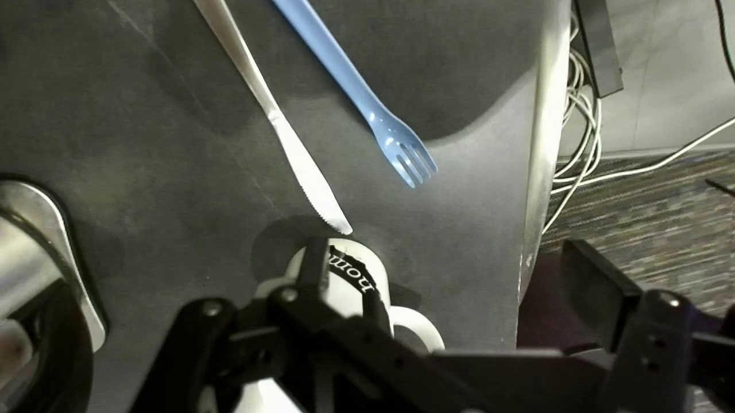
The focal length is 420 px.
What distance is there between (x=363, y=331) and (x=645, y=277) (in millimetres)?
1682

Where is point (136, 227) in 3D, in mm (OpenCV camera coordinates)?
(-182, 16, 330)

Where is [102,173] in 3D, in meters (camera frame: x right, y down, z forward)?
(-0.197, -0.025, 0.311)

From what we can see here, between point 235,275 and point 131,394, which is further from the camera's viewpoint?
point 131,394

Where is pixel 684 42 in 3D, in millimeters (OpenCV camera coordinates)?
(862, -452, 1152)

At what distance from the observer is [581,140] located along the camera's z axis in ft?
4.16

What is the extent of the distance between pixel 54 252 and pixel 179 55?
183mm

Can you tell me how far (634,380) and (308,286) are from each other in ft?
0.26

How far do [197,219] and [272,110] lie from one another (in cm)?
10.7

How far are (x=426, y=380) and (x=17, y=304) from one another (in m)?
0.34

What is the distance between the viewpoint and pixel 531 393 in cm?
8.4

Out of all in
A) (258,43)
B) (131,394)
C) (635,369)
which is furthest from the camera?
(131,394)

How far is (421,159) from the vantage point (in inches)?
12.18

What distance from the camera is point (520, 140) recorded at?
0.31 m

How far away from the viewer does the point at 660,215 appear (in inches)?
54.23

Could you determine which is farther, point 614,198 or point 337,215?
point 614,198

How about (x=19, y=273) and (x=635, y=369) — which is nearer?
(x=635, y=369)

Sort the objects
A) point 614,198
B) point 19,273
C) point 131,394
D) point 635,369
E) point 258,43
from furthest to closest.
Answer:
point 614,198 → point 131,394 → point 19,273 → point 258,43 → point 635,369

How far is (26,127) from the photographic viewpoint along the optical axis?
0.30 meters

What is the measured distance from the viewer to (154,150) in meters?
0.31

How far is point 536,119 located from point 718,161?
141.7 centimetres

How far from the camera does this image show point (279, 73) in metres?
0.29

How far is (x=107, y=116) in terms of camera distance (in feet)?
0.97
